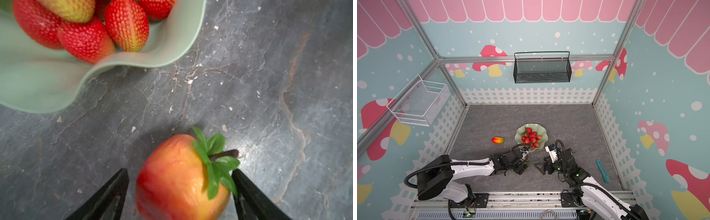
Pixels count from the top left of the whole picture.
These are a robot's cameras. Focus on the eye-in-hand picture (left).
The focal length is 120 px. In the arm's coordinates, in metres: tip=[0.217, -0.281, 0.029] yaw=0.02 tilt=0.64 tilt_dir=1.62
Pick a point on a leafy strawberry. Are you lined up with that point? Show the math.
Leafy strawberry: pixel (172, 177)
Where the gripper would land if it went straight down: (177, 177)
Gap right in the picture ≈ -0.003 m
Gap up in the picture ≈ 0.008 m
Picture right, in the arm's axes = (cos(yaw), sin(yaw)) = (cos(0.02), sin(0.02)) = (1.000, 0.020)
Picture up, in the arm's axes = (-sin(yaw), cos(yaw)) = (-0.020, 1.000)
Move = gap right × picture right + gap up × picture up = -0.003 × (1.000, 0.020) + 0.008 × (-0.020, 1.000) = (-0.003, 0.008) m
Target = tip + move = (0.217, -0.281) + (-0.003, 0.008) = (0.214, -0.273) m
Distance to move = √((-0.003)² + 0.008²) = 0.009 m
Lined up (within 0.02 m)? 0.009 < 0.02, so yes
